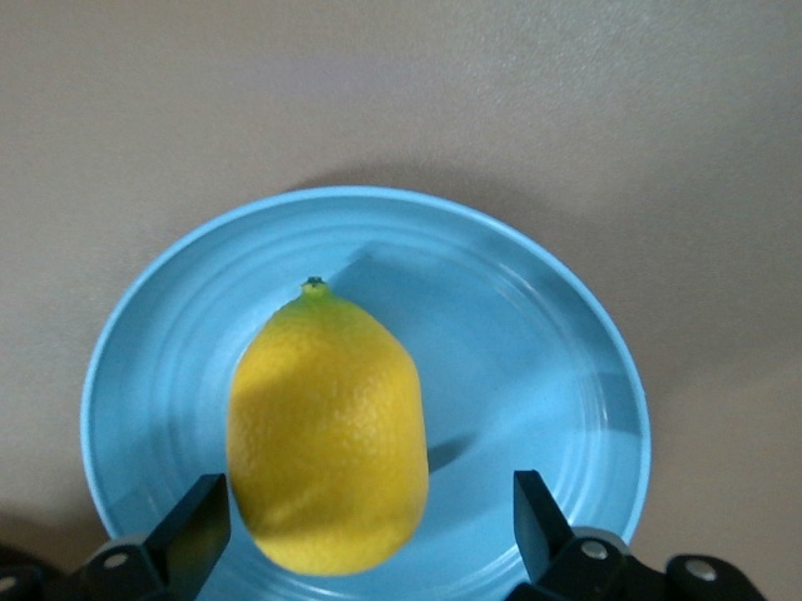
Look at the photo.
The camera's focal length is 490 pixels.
Query: How wide is the lemon, for grasping purposes?
Result: 56 mm.
Query: How long is the lemon please?
Result: 82 mm.
Query: depth of the blue plate
Result: 172 mm.
